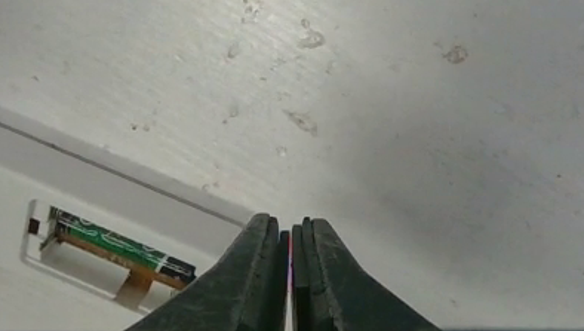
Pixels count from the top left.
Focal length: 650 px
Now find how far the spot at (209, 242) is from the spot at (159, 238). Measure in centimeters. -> 1.4
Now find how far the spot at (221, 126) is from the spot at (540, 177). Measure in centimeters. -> 8.9
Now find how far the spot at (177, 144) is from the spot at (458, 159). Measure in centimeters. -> 8.0
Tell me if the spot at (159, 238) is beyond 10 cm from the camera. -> Yes.
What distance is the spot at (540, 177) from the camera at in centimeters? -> 17.2
